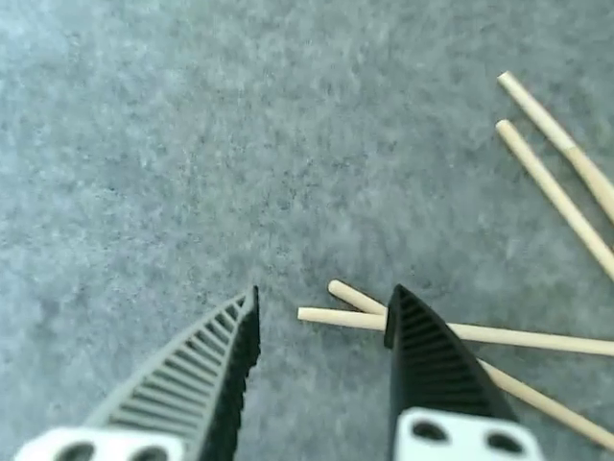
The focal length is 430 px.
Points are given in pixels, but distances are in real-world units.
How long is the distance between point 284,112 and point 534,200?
0.110 m

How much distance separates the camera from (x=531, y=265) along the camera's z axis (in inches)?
6.99

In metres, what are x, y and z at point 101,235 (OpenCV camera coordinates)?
(-0.085, 0.001, 0.179)

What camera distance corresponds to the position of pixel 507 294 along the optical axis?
17.7 cm

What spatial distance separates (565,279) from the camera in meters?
0.177

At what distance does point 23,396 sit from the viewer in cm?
17.4

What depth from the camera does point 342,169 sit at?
7.13 inches

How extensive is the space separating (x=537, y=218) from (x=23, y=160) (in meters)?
0.215

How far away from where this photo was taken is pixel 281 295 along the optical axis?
0.177 meters

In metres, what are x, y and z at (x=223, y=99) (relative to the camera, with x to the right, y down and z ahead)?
(-0.036, -0.057, 0.185)

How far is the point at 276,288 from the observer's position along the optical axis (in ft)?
0.580

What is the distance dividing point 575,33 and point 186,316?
0.204 meters

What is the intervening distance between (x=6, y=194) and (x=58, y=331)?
0.060m

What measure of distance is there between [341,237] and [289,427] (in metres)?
0.079

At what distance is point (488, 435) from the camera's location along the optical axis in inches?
2.90

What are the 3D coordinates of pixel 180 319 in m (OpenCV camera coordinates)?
(-0.051, 0.035, 0.175)

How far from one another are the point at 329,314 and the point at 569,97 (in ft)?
0.446

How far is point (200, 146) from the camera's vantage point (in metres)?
0.183
